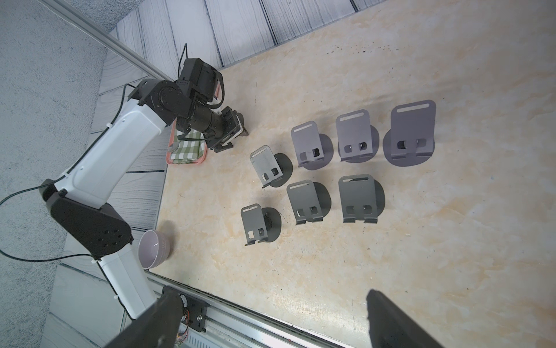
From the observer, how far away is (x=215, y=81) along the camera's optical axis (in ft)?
1.36

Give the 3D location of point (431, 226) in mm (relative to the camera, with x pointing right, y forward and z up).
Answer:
(271, 335, -66)

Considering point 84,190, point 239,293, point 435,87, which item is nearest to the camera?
point 84,190

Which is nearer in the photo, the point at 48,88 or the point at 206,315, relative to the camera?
the point at 206,315

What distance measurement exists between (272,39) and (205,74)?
32.3 centimetres

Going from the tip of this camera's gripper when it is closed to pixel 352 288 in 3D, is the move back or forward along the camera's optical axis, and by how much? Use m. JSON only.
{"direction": "forward", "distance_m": 0.283}

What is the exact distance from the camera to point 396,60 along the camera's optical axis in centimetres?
41.2

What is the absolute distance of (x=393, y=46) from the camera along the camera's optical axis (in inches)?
16.54

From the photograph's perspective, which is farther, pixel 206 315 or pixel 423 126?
pixel 206 315

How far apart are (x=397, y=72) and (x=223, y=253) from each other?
23.08 inches

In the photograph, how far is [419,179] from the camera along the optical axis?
0.35 meters

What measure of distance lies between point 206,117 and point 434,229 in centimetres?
48.8

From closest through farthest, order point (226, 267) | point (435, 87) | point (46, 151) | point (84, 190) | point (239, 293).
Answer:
point (84, 190)
point (435, 87)
point (239, 293)
point (226, 267)
point (46, 151)

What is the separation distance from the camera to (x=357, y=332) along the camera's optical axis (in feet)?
1.19

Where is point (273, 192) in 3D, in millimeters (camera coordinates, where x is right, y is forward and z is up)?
(-1, 505, -20)

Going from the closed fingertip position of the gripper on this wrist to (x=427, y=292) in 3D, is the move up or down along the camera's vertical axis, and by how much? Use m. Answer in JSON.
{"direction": "down", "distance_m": 0.115}

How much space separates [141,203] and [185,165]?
237mm

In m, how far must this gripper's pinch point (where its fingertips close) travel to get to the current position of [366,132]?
0.34

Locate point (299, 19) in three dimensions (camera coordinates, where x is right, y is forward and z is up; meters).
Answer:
(0.069, 0.537, 0.426)

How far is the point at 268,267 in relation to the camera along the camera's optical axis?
0.48 meters

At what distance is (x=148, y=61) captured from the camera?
2.342ft

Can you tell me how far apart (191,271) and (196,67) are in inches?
20.56

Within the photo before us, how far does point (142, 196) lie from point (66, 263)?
32.5 cm

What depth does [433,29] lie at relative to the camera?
0.39 meters

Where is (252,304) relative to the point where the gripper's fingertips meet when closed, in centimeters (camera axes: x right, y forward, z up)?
(-5.4, 38.4, -22.3)

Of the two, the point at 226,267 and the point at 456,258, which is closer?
the point at 456,258

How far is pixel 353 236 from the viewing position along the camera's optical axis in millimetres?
394
